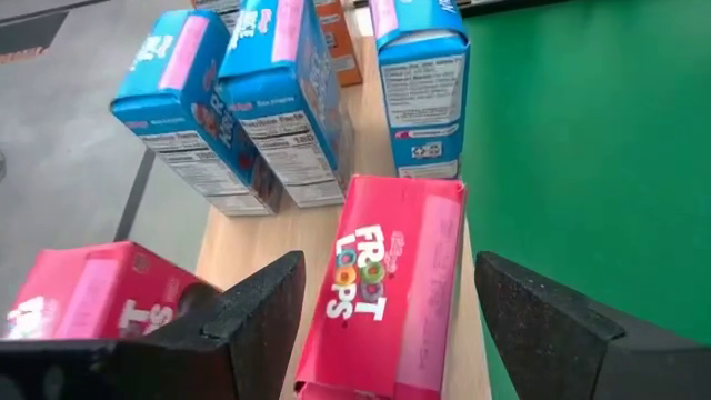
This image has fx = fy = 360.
Work out how far the spot at (x=326, y=287) is from the camera's viewpoint.
(1) 2.6 inches (2) 4.1 inches
Answer: (2)
Is the spot at (x=203, y=326) or is the spot at (x=673, y=27) the farther one from the camera?
(1) the spot at (x=203, y=326) (2) the spot at (x=673, y=27)
Answer: (2)
Which sits further from the lens, the spot at (x=622, y=279) or the spot at (x=512, y=27)?
(1) the spot at (x=622, y=279) (2) the spot at (x=512, y=27)
Answer: (2)
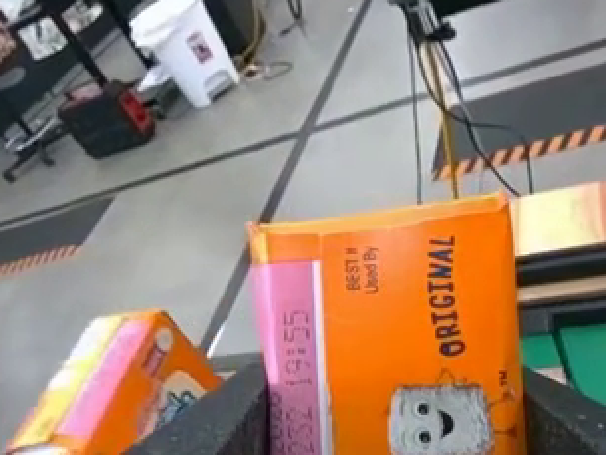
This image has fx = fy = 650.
Work out how far the spot at (x=231, y=261) is from the camera's viewpoint.
(1) 567.1 inches (2) 175.5 inches (3) 315.5 inches (4) 97.6 inches
Answer: (4)
Is the spot at (x=390, y=76) or is the spot at (x=515, y=144) the farther one from the camera?
(1) the spot at (x=390, y=76) (2) the spot at (x=515, y=144)
Answer: (1)
Which sits further from the lens, the spot at (x=537, y=52) or the spot at (x=144, y=110)?
(1) the spot at (x=144, y=110) (2) the spot at (x=537, y=52)
Answer: (1)
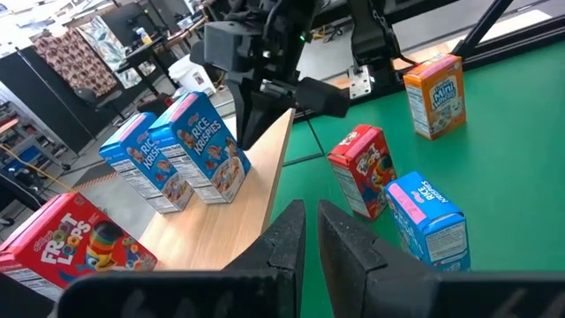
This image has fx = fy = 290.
Work out how far the spot at (x=385, y=274) is from the camera's viewpoint.
(1) 2.2 inches (2) 3.7 inches
Answer: (1)
Is the spot at (x=100, y=170) or is the spot at (x=92, y=150) the farther one from the camera?
(1) the spot at (x=100, y=170) (2) the spot at (x=92, y=150)
Answer: (2)
Which sits further from the lens, the spot at (x=530, y=74) or the spot at (x=387, y=208)?
(1) the spot at (x=387, y=208) (2) the spot at (x=530, y=74)
Answer: (2)
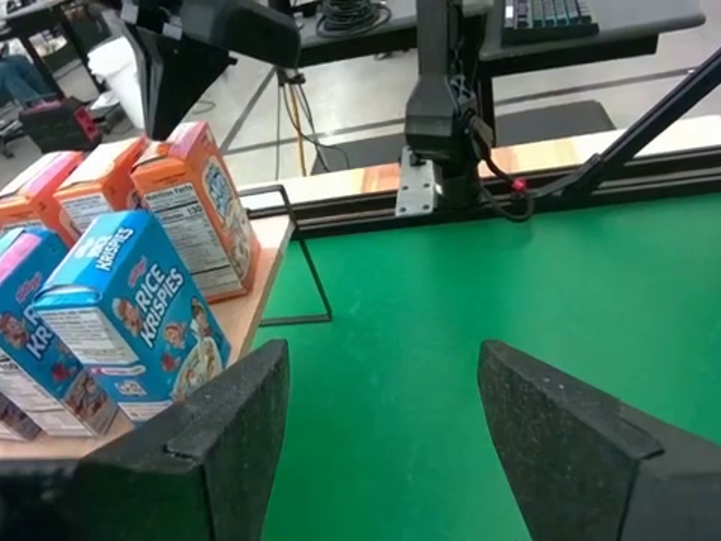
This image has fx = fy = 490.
Work out how far the spot at (x=546, y=424) is from the camera's viewpoint.
(1) 3.1 inches (2) 5.1 inches (3) 1.9 inches (4) 1.1 inches
Answer: (1)
Is the spot at (x=523, y=102) or is the spot at (x=508, y=325) the farther one from the camera?
(1) the spot at (x=508, y=325) (2) the spot at (x=523, y=102)
Answer: (2)
Which sits further from the lens, the spot at (x=655, y=39) or the spot at (x=356, y=166)?
(1) the spot at (x=655, y=39) (2) the spot at (x=356, y=166)
Answer: (2)
